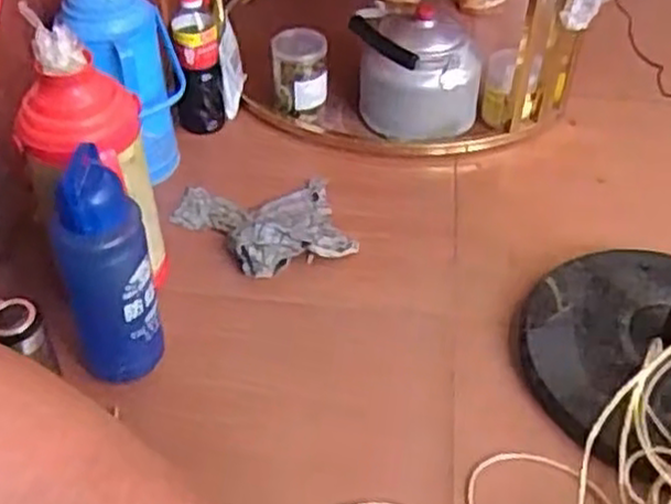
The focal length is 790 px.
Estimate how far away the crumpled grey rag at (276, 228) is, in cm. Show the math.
Endpoints: (171, 220), (331, 209)
True size ≈ 24.7 cm
Apparent size = sqrt((331 - 171)^2 + (220 - 209)^2) = 160 px
Depth = focal length * true size / apparent size = 790 * 24.7 / 160 = 122.0 cm
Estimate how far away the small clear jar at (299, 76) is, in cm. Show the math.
Endpoints: (298, 27), (300, 115)
True size ≈ 15.3 cm
Apparent size = sqrt((300 - 298)^2 + (115 - 27)^2) = 88 px
Depth = focal length * true size / apparent size = 790 * 15.3 / 88 = 137.4 cm
